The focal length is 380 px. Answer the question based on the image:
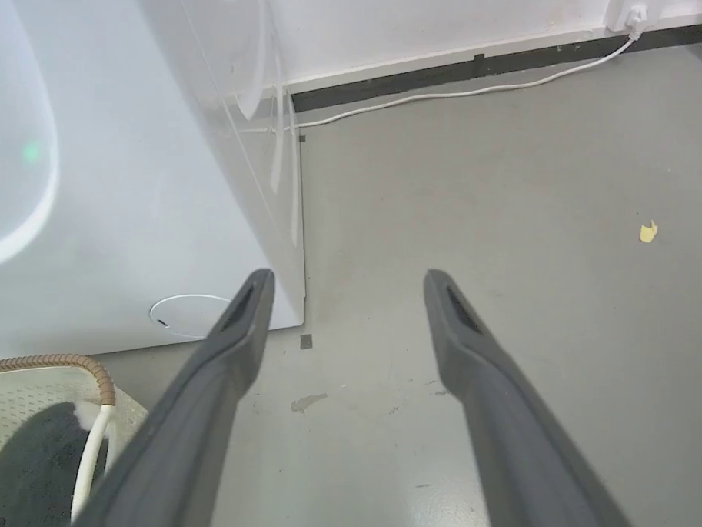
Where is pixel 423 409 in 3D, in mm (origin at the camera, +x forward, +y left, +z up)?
(449, -84, -172)

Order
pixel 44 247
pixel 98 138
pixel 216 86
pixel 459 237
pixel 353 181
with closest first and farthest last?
pixel 98 138
pixel 216 86
pixel 44 247
pixel 459 237
pixel 353 181

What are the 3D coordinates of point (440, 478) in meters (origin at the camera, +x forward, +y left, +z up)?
(0.406, -0.096, -0.230)

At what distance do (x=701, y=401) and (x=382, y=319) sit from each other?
37.1 cm

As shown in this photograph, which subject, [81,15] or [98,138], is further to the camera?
[98,138]

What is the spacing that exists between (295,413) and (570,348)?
0.348 metres

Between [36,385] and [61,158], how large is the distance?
0.982 ft

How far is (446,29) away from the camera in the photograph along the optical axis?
2.341ft

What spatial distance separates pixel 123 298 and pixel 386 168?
0.473m

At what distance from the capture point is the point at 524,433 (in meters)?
0.067

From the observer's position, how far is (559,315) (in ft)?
1.624

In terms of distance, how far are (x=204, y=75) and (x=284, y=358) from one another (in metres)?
0.361

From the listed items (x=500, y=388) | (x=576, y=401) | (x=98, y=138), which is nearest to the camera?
(x=500, y=388)

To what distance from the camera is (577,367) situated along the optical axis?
45.6cm

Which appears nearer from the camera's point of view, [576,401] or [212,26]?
[212,26]

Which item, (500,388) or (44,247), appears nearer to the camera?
(500,388)

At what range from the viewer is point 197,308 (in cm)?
42.9

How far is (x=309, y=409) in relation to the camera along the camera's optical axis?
1.523 feet

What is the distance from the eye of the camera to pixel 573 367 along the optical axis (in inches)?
17.97

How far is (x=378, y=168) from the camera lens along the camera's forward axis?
0.692 meters

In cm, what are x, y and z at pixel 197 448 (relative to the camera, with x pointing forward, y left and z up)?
(6.2, 2.6, -3.1)

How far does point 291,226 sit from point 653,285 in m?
0.489

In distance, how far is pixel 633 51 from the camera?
786 millimetres
